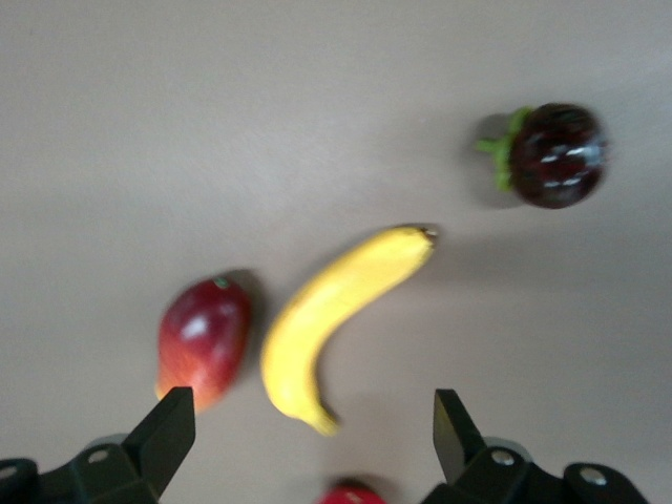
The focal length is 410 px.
If this camera image were flipped horizontally twice, which side of the banana would the reddish fruit near (204, 330) be on: right or left? Return JSON.
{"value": "left"}
To approach the banana from its side facing toward the gripper, should you come in from the left or right, in the camera's view? Return JSON.
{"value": "left"}
